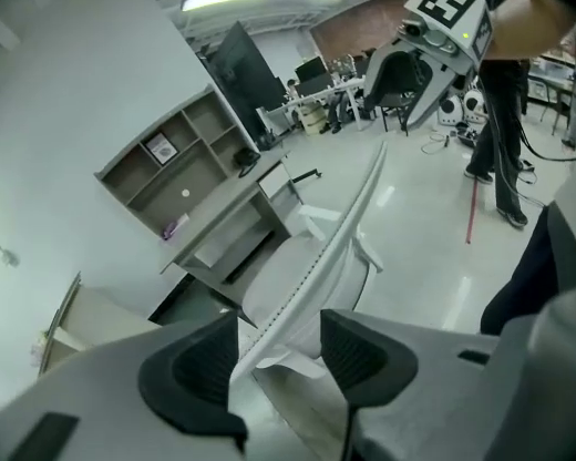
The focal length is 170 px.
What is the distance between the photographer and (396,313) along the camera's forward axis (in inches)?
30.17

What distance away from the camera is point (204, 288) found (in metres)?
1.142

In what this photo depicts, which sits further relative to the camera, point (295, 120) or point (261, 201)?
point (295, 120)

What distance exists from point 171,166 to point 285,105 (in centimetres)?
306.6

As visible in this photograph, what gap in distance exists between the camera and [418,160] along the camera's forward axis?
55.58 inches

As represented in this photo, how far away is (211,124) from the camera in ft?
3.224

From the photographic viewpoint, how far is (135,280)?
962mm

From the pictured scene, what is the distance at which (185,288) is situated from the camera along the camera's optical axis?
123.7 cm

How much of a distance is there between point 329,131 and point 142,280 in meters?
3.551

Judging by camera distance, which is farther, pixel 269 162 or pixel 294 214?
pixel 294 214

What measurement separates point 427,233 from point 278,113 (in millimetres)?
4151

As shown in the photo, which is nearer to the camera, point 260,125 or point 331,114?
point 260,125

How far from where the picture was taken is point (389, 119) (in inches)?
90.77

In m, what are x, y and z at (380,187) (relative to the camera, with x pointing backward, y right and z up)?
(-1.409, 0.845, 0.389)

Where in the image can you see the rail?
[339,237]

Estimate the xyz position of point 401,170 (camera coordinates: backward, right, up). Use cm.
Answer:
(-142.7, 111.4, 59.0)

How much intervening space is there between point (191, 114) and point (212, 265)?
112.0 centimetres

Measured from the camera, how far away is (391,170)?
1.492 metres
